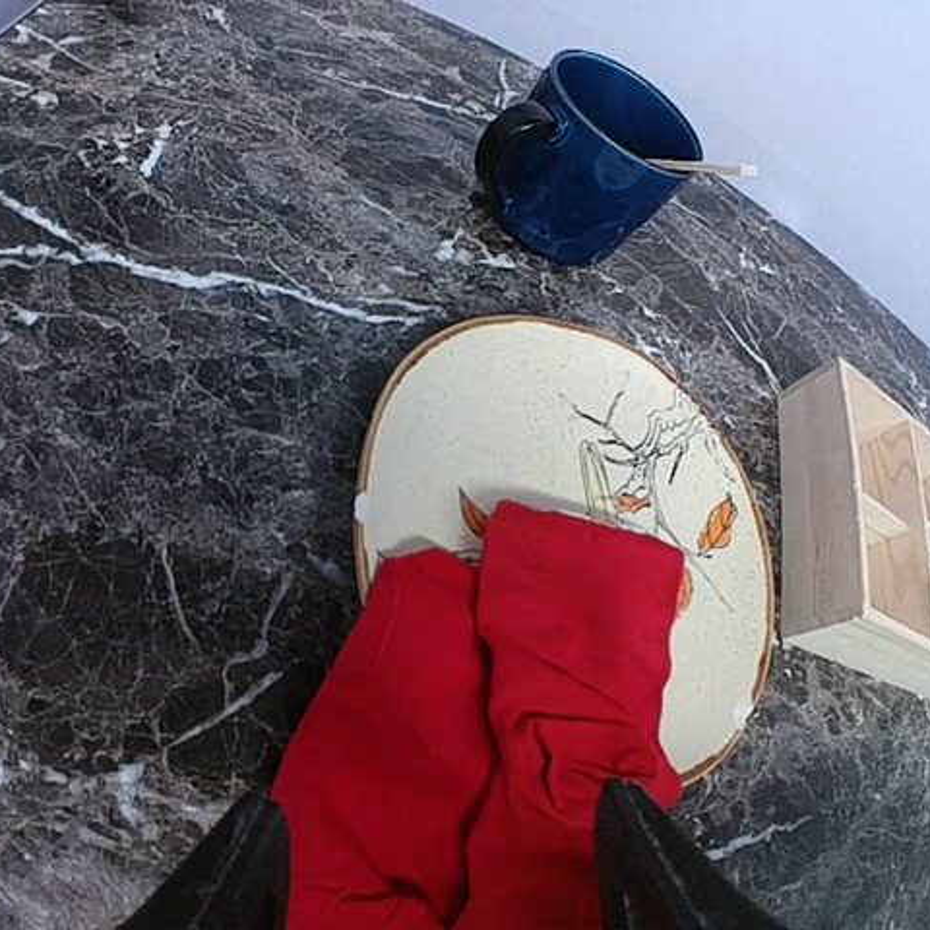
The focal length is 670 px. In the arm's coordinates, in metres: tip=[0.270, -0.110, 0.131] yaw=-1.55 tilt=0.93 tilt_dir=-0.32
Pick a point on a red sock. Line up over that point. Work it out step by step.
Red sock: pixel (390, 760)
Going straight down, the gripper lands at: (279, 782)
Error right in the image ≈ 0.031 m
Error up in the image ≈ 0.008 m
Image right, in the arm's axes = (cos(yaw), sin(yaw)) = (cos(-1.55), sin(-1.55)) = (0.021, -1.000)
Image up, in the arm's axes = (-sin(yaw), cos(yaw)) = (1.000, 0.021)
Move = error right * image right + error up * image up = 0.031 * (0.021, -1.000) + 0.008 * (1.000, 0.021) = (0.009, -0.031) m
Goal = tip + move = (0.270, -0.110) + (0.009, -0.031) = (0.279, -0.141) m
Length of the move = sqrt(0.009^2 + (-0.031)^2) = 0.032 m
Lined up already (within 0.02 m)? 0.032 >= 0.02, so no
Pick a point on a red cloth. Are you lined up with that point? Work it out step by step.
Red cloth: pixel (450, 764)
Going straight down, the gripper lands at: (279, 782)
Error right in the image ≈ 0.049 m
Error up in the image ≈ 0.007 m
Image right, in the arm's axes = (cos(yaw), sin(yaw)) = (cos(-1.55), sin(-1.55)) = (0.021, -1.000)
Image up, in the arm's axes = (-sin(yaw), cos(yaw)) = (1.000, 0.021)
Move = error right * image right + error up * image up = 0.049 * (0.021, -1.000) + 0.007 * (1.000, 0.021) = (0.008, -0.049) m
Goal = tip + move = (0.270, -0.110) + (0.008, -0.049) = (0.278, -0.159) m
Length of the move = sqrt(0.008^2 + (-0.049)^2) = 0.050 m
Lined up (within 0.02 m)? 0.050 >= 0.02, so no
